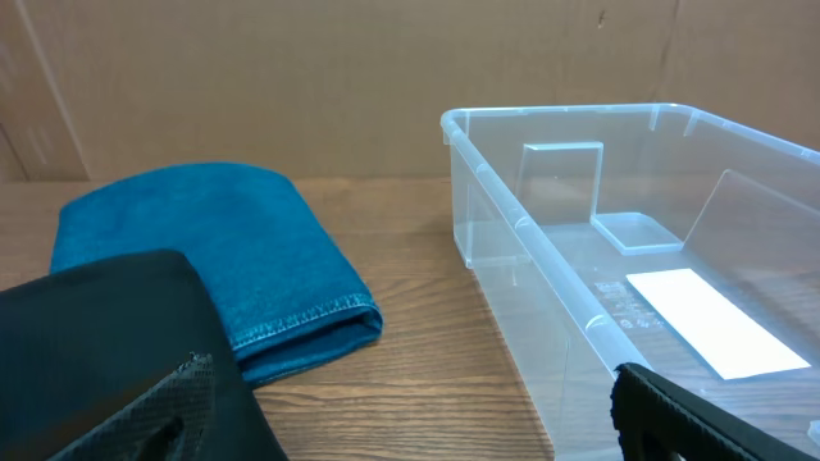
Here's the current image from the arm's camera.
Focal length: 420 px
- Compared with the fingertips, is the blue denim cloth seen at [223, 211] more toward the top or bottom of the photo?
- Top.
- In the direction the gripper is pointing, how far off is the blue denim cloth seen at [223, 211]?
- 0.299 meters.
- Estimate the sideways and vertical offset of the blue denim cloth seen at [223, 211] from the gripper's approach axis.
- Left 0.183 meters; down 0.088 meters.
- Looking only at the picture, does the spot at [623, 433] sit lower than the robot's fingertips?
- Yes.
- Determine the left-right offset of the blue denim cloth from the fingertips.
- Left 0.183 meters.
